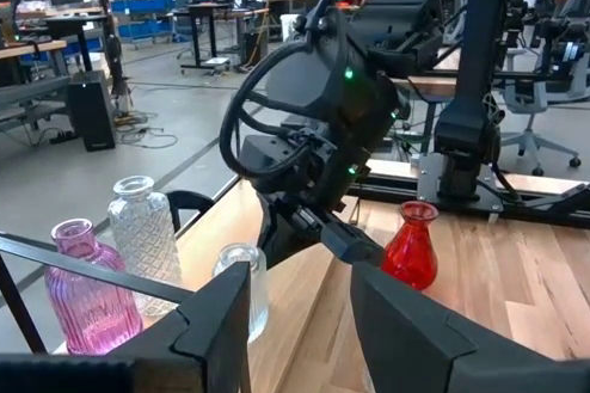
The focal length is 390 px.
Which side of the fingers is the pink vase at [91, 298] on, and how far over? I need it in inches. Maybe 5.9 in to the left.
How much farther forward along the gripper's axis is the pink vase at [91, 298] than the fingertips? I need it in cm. 16.1 cm or so.
